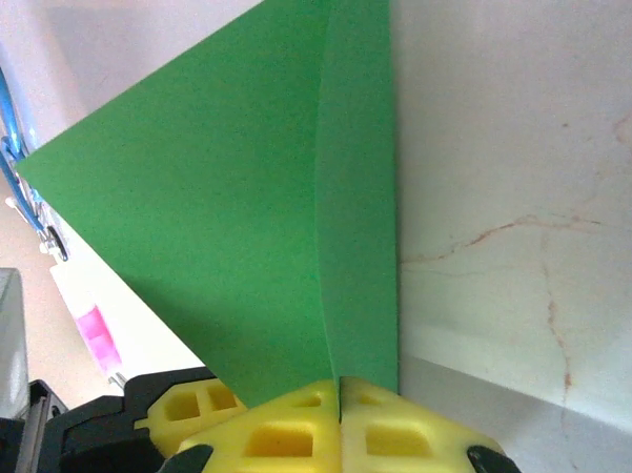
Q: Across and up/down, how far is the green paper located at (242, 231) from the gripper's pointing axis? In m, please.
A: left 0.027 m / up 0.027 m
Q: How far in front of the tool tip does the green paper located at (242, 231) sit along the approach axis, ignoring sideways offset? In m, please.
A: 0.034 m
